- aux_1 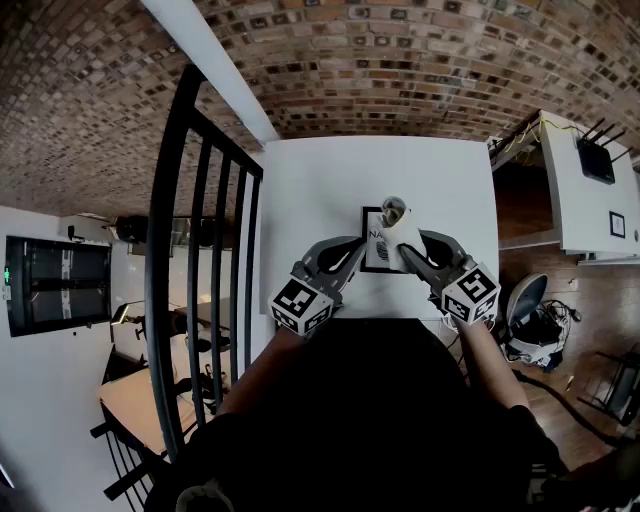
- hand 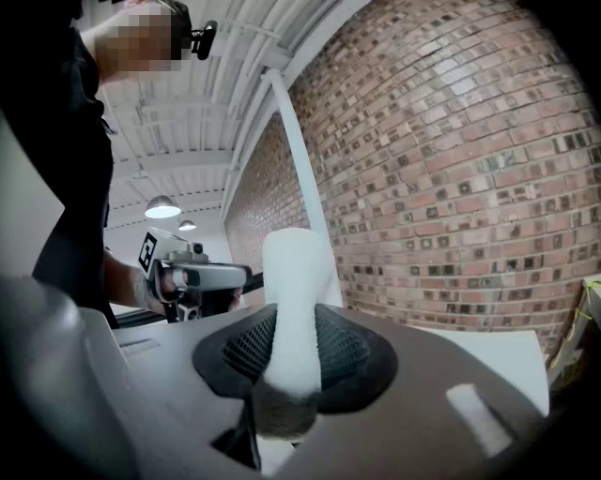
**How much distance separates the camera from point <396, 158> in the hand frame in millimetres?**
503 mm, roughly.

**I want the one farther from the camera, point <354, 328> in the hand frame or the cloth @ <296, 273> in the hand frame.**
The cloth @ <296, 273> in the hand frame, it's more distant.

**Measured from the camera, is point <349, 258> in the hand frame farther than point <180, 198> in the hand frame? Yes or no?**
No.

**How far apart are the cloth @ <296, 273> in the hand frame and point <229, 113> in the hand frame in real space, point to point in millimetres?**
My estimate is 1919 mm.

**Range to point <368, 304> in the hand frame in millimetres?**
That's 765 mm.

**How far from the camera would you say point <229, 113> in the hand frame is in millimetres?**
1172 mm or so.

